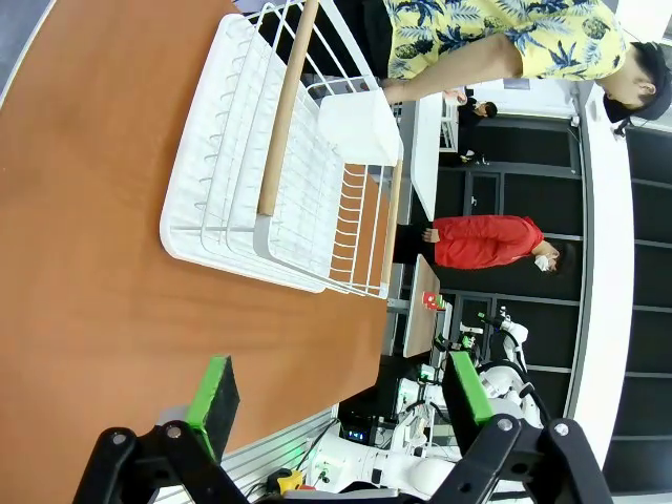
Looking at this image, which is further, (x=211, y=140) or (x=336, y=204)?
(x=336, y=204)

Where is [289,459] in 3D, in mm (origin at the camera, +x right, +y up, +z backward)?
(-117, -505, -860)

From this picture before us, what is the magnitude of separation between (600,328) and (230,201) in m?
4.384

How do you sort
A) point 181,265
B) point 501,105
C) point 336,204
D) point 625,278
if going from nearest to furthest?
point 181,265 → point 336,204 → point 625,278 → point 501,105

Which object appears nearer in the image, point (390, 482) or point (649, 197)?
point (390, 482)

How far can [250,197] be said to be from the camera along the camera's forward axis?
0.505 metres

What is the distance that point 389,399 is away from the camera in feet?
6.540

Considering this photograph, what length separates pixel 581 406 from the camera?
3381mm

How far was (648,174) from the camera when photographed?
3.496 meters

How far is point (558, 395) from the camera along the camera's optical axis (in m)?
3.733

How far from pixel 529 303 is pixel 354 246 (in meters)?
4.061

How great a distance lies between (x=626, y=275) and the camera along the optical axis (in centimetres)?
344.2

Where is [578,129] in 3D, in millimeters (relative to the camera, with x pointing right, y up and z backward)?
(3354, 1774, -4327)

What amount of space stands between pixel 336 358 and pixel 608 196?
440.0cm

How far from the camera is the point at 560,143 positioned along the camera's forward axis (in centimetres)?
449.1

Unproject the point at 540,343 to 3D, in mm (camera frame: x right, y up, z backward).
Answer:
(2437, -1027, -4021)

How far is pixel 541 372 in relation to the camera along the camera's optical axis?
3917 mm

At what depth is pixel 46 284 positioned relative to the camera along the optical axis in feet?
0.801

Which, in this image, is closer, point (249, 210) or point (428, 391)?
point (249, 210)

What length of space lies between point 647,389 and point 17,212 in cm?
499.2

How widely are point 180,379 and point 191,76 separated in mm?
344

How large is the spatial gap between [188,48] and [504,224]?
2.354 m

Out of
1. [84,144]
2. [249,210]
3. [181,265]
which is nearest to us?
[84,144]
